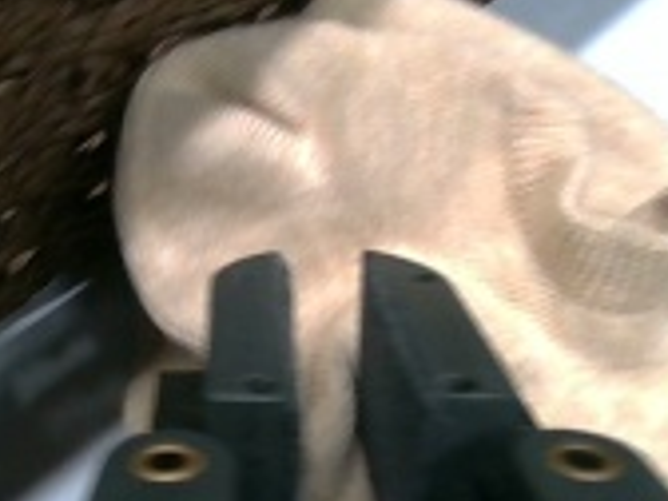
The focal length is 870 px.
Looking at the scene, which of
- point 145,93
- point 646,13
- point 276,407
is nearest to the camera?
point 276,407

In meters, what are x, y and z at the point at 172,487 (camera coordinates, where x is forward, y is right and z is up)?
(0.065, -0.013, -0.018)

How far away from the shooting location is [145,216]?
0.363 ft

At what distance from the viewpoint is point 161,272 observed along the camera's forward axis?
0.111m

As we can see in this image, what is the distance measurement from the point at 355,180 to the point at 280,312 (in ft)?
0.101

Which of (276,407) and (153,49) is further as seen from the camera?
(153,49)

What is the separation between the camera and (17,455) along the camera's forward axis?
13.5 cm

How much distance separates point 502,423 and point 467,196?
4.9 centimetres

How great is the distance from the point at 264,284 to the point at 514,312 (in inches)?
1.51

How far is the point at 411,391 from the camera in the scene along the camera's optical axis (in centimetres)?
8.1

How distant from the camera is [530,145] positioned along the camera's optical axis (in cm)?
12.0

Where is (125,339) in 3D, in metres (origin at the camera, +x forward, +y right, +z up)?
(0.152, -0.038, -0.016)

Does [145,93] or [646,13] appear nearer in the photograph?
[145,93]

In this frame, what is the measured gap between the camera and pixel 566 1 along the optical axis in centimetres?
23.9

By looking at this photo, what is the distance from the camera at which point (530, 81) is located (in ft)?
0.412

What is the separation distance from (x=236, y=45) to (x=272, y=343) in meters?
0.047

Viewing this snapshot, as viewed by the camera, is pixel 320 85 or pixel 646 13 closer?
pixel 320 85

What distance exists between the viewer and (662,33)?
238mm

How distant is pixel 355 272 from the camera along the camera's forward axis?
117mm

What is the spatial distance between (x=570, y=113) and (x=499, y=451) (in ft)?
0.199

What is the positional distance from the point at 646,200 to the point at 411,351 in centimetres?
4.8

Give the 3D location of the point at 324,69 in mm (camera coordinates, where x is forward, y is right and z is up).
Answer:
(117, -2, 24)

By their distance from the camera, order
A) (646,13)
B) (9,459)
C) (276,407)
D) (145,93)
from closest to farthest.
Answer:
(276,407)
(145,93)
(9,459)
(646,13)
